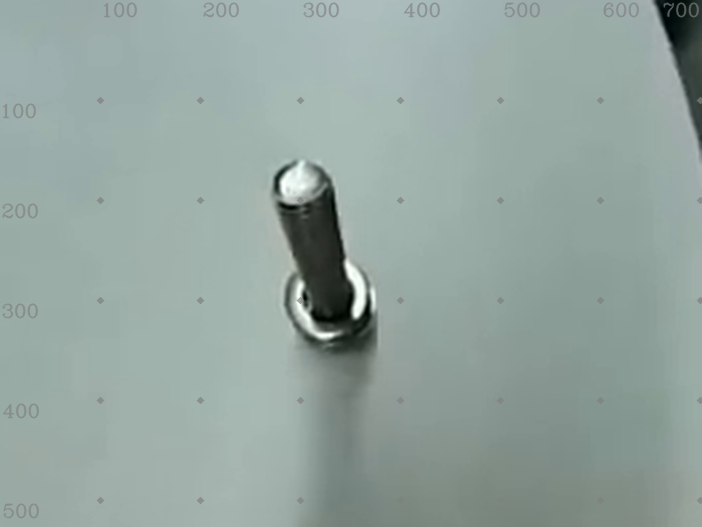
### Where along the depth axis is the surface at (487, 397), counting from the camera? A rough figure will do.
Approx. 0.13 m

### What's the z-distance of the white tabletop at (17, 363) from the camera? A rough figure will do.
Approx. 0.15 m

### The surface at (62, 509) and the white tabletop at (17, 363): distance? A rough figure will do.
Approx. 0.05 m

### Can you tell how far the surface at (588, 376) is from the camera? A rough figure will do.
Approx. 0.13 m

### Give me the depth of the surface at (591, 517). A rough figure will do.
Approx. 0.12 m

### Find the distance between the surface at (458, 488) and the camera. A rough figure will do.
Approx. 0.13 m

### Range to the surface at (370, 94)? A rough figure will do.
Approx. 0.18 m

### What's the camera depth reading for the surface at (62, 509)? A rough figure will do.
Approx. 0.13 m

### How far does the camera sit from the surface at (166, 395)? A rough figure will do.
Approx. 0.14 m

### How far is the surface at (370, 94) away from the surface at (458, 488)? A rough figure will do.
Approx. 0.12 m

